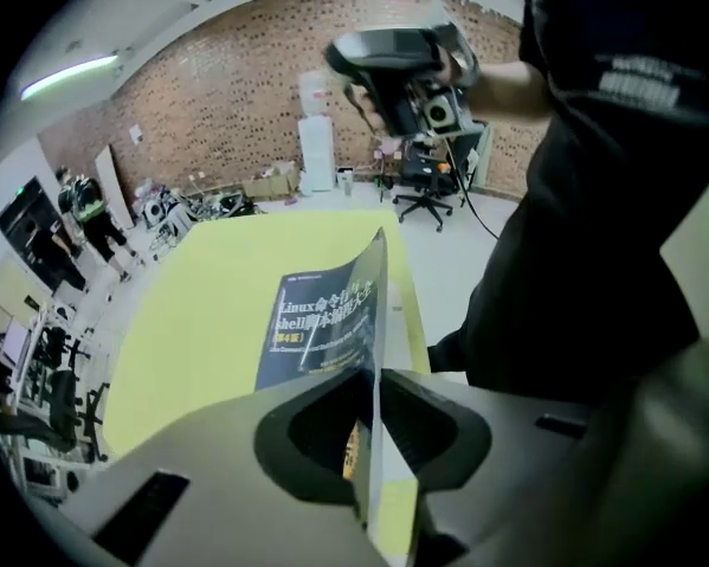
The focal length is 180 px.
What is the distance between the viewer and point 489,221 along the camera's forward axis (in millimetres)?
1784

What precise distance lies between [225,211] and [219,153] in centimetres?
113.1

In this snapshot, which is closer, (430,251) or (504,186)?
(430,251)

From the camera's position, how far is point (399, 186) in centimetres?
206.1

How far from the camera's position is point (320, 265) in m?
0.327

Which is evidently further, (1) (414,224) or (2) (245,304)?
(1) (414,224)

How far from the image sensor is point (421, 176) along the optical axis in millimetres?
1336

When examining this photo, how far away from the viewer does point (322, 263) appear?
0.329 m

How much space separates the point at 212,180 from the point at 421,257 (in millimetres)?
3285

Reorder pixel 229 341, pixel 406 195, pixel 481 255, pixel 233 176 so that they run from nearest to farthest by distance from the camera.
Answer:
1. pixel 229 341
2. pixel 481 255
3. pixel 406 195
4. pixel 233 176

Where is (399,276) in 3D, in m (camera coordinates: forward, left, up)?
(0.306, -0.078, 0.012)

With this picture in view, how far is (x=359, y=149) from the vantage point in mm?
1958

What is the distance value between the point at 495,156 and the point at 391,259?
2.956 metres

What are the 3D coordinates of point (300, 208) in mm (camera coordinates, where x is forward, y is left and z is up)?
(1957, 638, 865)

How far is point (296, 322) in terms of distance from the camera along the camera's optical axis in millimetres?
216

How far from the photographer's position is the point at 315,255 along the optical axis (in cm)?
34.0

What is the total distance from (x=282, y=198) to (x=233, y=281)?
215.8cm

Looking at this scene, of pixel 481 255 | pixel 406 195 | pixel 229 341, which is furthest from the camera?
pixel 406 195

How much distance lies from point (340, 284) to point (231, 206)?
2.384m

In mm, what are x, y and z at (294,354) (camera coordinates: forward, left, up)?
(196, 70, -82)

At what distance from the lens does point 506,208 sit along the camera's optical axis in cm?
198.6

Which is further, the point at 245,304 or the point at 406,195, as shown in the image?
the point at 406,195

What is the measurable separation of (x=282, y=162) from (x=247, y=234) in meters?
2.296
